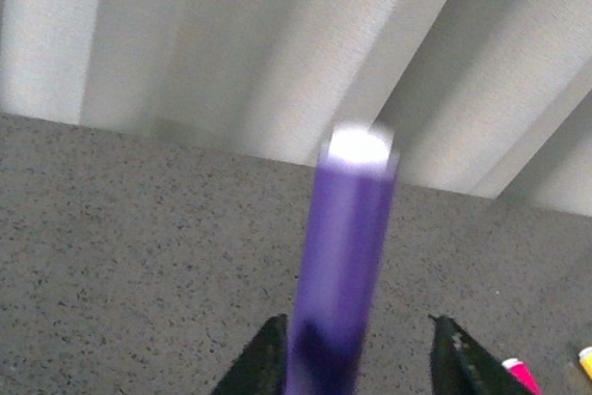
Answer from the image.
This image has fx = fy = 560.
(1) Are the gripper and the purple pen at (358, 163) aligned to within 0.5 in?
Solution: no
